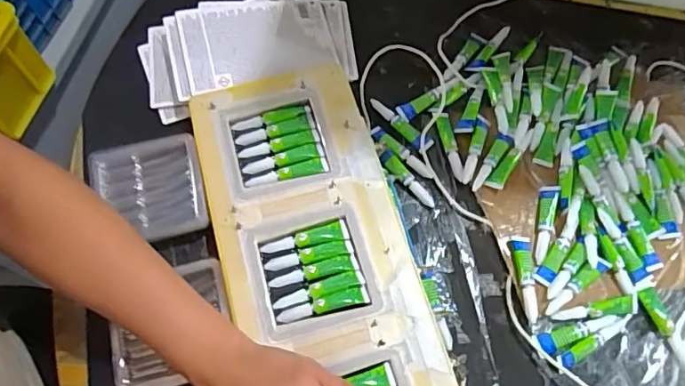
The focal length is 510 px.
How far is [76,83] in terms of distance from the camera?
1.064 meters

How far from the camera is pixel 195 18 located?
1.879 ft

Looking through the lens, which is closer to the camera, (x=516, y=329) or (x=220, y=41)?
(x=516, y=329)

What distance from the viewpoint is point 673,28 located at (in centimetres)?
62.6

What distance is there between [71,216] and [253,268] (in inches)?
6.29

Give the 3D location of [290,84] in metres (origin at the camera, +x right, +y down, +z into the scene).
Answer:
(-0.055, -0.113, 0.536)

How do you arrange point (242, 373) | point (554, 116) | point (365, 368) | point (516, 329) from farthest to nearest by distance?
1. point (554, 116)
2. point (516, 329)
3. point (365, 368)
4. point (242, 373)

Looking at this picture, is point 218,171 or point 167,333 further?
point 218,171

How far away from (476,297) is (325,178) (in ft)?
0.609

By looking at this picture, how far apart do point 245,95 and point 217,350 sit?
264mm

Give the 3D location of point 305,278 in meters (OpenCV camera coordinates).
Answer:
(-0.034, 0.078, 0.465)

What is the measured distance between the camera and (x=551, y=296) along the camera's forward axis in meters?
0.487

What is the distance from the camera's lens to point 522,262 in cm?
49.5

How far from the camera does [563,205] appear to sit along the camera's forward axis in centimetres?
51.1

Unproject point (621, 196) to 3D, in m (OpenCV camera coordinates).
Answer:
(0.279, 0.003, 0.516)

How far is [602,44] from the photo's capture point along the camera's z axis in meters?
0.604

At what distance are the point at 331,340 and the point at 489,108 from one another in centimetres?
31.0

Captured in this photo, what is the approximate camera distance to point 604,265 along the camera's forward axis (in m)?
0.498

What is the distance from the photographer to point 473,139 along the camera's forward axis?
54.7 centimetres

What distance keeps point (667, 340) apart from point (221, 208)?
43.4 cm

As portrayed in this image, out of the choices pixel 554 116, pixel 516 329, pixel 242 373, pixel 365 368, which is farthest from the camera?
pixel 554 116

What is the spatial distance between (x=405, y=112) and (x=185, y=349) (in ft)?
1.091

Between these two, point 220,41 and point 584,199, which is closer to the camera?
point 584,199
